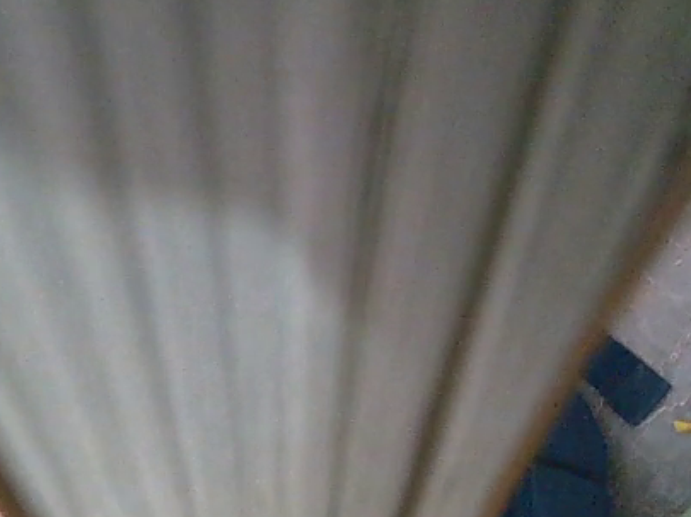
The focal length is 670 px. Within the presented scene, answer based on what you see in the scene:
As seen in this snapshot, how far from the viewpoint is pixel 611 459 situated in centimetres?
30.9

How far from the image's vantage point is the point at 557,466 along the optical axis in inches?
11.82

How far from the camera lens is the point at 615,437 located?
1.022 feet

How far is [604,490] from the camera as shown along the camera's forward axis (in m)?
0.30

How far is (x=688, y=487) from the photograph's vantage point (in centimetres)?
28.1

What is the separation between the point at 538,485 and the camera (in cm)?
29.2

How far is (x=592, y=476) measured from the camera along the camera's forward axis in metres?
0.30
